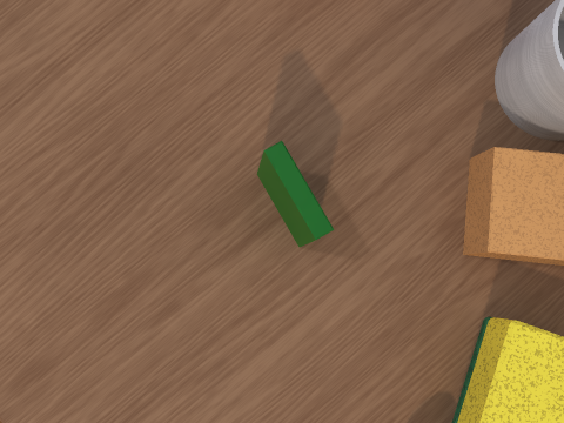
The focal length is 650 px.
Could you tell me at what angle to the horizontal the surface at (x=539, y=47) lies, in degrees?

88

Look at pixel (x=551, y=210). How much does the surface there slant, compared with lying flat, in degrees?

0

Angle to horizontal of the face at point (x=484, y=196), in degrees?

90

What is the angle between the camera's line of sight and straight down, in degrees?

8

